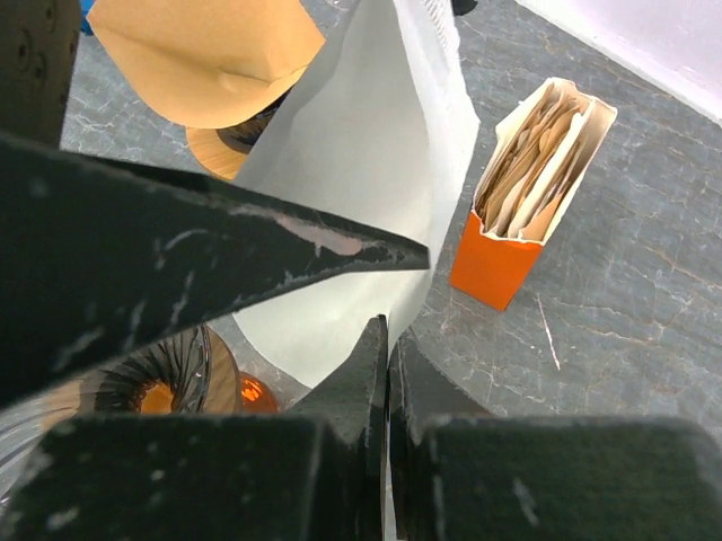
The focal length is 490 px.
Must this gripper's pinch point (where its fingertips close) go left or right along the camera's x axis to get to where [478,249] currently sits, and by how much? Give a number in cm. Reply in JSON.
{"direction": "right", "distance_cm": 7.4}

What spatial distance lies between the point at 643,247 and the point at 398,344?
40.9 centimetres

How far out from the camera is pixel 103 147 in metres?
0.509

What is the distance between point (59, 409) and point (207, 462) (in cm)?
26.3

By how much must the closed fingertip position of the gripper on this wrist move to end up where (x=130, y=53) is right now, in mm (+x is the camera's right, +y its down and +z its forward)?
(-129, -131, 113)

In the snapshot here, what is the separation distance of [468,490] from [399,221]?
0.118 meters

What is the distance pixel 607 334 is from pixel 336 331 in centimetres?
33.1

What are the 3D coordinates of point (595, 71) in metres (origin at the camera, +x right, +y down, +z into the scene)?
(0.260, -0.221, 0.522)

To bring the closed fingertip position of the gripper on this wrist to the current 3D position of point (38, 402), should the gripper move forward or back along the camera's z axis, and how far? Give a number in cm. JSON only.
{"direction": "forward", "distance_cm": 9.3}

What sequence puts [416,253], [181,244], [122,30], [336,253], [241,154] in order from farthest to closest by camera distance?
[241,154] > [122,30] > [416,253] > [336,253] > [181,244]

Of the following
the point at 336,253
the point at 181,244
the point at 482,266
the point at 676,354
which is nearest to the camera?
the point at 181,244

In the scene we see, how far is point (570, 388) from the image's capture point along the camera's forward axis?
1.276 feet

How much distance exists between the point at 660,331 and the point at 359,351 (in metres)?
0.392

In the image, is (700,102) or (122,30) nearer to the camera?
(122,30)

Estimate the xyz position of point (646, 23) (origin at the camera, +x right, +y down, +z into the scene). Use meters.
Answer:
(0.309, -0.268, 0.503)

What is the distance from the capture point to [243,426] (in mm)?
34

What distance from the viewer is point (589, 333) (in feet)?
1.333

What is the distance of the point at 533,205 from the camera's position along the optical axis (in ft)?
1.054

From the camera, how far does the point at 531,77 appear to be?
1.716ft

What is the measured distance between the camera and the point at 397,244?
3.77 inches

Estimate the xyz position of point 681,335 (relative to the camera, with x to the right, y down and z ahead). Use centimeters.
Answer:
(27.8, 5.6, 40.1)

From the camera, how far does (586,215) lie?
1.481ft

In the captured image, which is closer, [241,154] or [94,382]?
[94,382]

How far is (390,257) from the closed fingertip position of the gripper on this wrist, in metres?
0.059

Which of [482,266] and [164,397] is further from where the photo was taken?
[482,266]

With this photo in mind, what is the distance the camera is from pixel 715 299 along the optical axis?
1.353 ft

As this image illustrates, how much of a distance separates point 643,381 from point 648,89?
325 millimetres
